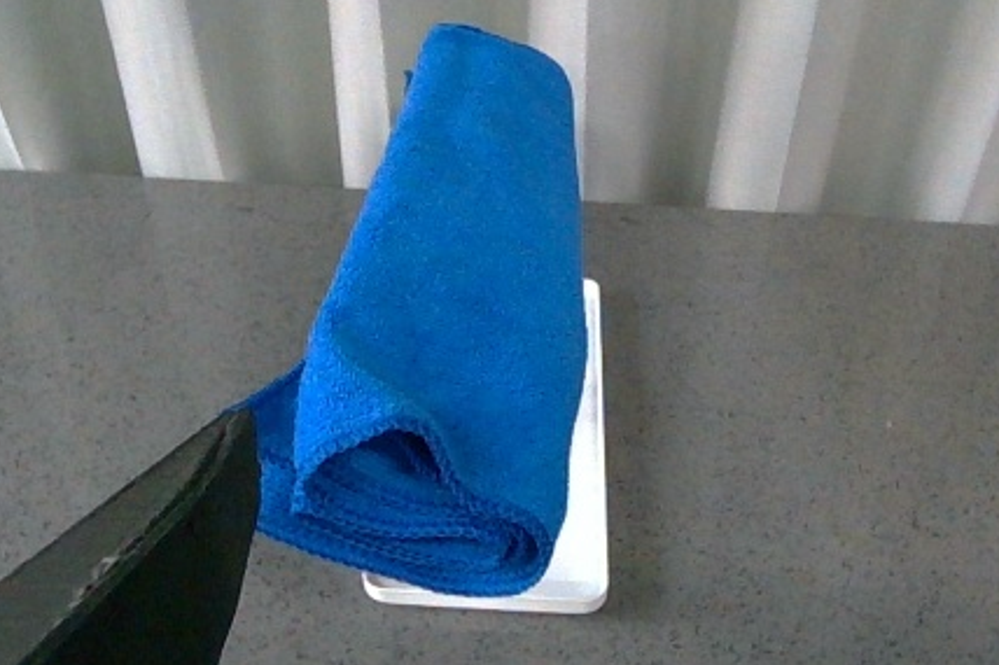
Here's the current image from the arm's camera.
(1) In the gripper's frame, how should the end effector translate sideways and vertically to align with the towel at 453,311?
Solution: 41mm to the left, then 115mm down.
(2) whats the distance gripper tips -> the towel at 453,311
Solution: Roughly 235mm.
